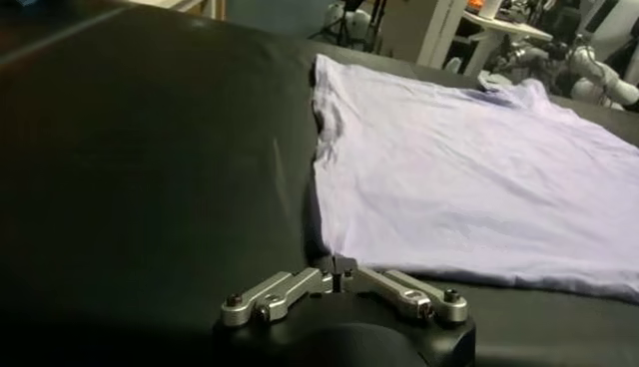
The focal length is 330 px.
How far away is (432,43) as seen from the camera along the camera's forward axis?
1.271 m

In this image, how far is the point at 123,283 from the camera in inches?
7.59

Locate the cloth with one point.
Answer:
(344, 249)

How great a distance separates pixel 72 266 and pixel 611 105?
7.471ft

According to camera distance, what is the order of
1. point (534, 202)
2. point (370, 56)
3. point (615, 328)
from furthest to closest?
point (370, 56) → point (534, 202) → point (615, 328)

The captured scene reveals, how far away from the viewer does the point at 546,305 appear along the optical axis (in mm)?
251

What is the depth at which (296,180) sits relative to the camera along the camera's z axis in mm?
300

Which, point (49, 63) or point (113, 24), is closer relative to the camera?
point (49, 63)

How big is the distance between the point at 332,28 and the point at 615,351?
3778 mm

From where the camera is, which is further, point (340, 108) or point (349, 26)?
point (349, 26)

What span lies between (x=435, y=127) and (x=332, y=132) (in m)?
0.154

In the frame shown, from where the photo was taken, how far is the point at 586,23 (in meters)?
1.743

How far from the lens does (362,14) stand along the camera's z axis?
3.399 m

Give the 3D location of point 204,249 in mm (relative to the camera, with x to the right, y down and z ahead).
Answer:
(-79, 44, 222)

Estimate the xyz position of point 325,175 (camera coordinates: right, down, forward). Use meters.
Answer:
(0.006, -0.009, 0.305)

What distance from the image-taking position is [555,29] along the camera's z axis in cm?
391.0

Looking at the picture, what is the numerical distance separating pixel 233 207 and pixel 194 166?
61 mm

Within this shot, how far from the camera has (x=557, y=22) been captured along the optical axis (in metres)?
3.864
